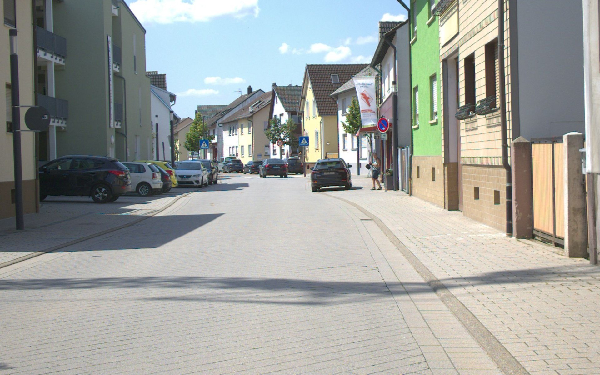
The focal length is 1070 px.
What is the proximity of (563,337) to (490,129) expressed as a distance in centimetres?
1340

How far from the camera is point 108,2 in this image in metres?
53.8

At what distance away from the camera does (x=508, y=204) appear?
2053 cm

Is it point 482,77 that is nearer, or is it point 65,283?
point 65,283

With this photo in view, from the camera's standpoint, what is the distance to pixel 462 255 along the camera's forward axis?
15682 millimetres

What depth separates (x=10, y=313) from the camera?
34.5 feet

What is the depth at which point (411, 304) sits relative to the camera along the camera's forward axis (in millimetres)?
10751

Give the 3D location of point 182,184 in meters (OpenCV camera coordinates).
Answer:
(-5.46, 0.03, 50.47)

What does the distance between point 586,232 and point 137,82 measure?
4745cm

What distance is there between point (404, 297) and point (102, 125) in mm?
44193

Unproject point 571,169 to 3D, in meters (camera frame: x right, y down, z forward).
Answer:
(3.99, -0.21, 15.59)

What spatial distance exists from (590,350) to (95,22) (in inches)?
1907

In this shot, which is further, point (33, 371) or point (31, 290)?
point (31, 290)

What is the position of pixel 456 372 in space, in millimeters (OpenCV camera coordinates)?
(1100, 1300, 7420)

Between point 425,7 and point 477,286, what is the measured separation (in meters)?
26.0

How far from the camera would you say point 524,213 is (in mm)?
17964

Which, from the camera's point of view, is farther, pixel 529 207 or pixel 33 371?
pixel 529 207

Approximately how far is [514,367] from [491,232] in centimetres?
1252

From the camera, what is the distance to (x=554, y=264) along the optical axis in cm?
1382

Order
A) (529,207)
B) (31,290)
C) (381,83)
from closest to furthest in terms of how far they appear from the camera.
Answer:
(31,290) → (529,207) → (381,83)

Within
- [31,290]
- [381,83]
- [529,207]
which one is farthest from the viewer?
[381,83]

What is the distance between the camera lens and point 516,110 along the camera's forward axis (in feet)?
60.9

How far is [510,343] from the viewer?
27.3 feet
